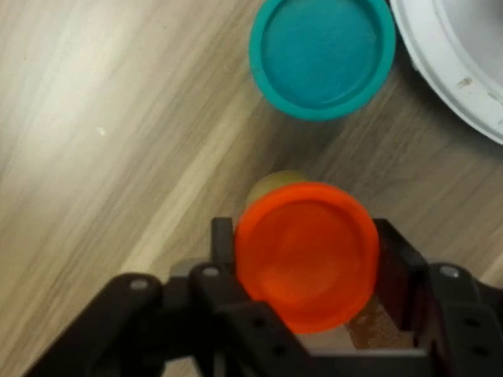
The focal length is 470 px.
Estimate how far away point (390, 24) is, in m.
0.16
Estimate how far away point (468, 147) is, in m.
0.23
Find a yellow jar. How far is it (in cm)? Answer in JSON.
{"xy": [306, 262], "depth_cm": 15.6}
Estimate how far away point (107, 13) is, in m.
0.21
